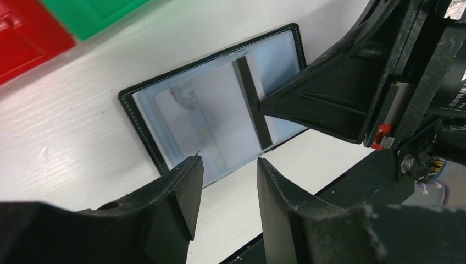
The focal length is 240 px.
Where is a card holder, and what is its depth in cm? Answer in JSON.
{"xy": [191, 108], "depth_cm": 18.8}
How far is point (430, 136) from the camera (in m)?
0.358
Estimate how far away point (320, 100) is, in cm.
17.4
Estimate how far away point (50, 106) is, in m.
0.150
